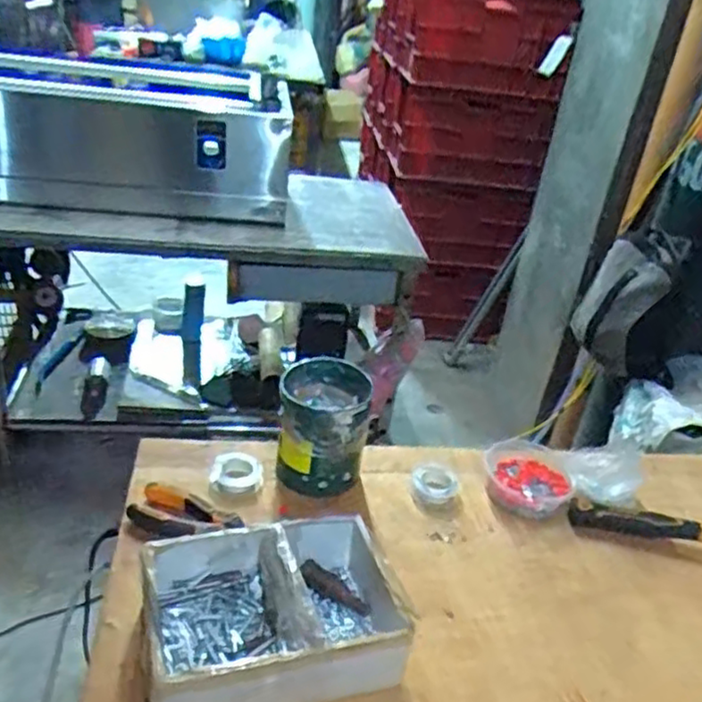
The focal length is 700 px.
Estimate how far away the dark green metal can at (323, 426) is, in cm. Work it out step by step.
Edges: (324, 356), (323, 497)
True size ≈ 17.5 cm
Size in pixels = √((324 − 323)² + (497 − 356)²) = 141 px
Depth = focal length × true size ÷ size in pixels = 700 × 17.5 ÷ 141 = 86.9 cm
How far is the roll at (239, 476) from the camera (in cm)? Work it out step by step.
Edges: (209, 474), (263, 473)
True size ≈ 6.5 cm
Size in pixels = √((263 − 209)² + (474 − 473)²) = 54 px
Depth = focal length × true size ÷ size in pixels = 700 × 6.5 ÷ 54 = 84.3 cm
